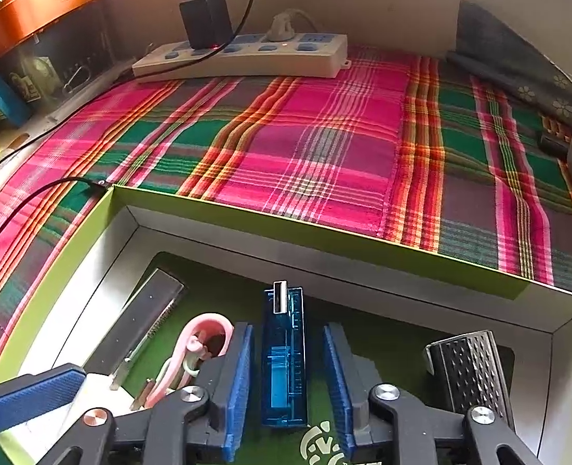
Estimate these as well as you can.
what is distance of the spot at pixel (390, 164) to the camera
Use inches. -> 7.5 inches
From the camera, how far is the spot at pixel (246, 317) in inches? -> 5.4 inches
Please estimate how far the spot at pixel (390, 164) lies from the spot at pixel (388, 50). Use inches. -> 8.9 inches
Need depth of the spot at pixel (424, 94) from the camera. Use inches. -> 9.9 inches
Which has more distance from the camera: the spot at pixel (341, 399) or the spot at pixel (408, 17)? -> The spot at pixel (408, 17)
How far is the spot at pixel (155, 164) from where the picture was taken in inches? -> 8.7 inches
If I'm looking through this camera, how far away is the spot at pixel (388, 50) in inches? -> 12.7 inches
